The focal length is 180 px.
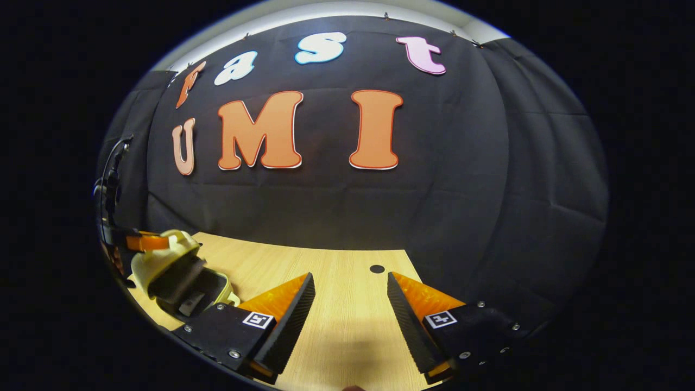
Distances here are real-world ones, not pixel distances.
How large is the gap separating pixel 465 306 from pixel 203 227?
3.283 feet

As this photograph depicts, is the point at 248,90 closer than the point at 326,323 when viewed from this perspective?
No

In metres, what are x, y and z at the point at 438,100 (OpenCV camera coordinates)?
(0.303, -0.390, 0.438)

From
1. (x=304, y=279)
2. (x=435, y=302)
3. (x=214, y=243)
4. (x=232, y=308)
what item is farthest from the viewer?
(x=214, y=243)

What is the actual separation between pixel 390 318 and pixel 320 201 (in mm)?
462

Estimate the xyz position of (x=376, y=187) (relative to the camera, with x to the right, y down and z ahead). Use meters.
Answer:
(0.087, -0.053, 0.562)

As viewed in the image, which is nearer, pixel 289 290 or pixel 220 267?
pixel 289 290

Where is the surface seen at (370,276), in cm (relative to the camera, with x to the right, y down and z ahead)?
(6.9, 27.8, 51.6)

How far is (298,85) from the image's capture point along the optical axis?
16.86 inches

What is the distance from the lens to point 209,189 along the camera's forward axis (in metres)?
0.56

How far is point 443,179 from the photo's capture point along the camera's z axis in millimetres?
543

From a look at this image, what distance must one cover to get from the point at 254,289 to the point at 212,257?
0.31m

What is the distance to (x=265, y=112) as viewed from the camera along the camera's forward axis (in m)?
0.46

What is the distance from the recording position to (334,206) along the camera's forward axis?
0.59 metres

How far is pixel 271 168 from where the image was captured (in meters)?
0.54

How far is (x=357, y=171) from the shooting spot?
1.781 ft

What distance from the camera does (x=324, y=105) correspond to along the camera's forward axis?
45.7cm

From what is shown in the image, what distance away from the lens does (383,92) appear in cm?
43.6

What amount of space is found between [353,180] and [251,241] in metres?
0.55

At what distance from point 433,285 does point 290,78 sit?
1142 millimetres

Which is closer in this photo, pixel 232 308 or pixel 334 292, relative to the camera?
pixel 232 308

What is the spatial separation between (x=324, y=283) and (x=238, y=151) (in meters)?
0.59

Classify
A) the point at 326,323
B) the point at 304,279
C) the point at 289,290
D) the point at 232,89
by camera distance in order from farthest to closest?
the point at 232,89
the point at 326,323
the point at 304,279
the point at 289,290
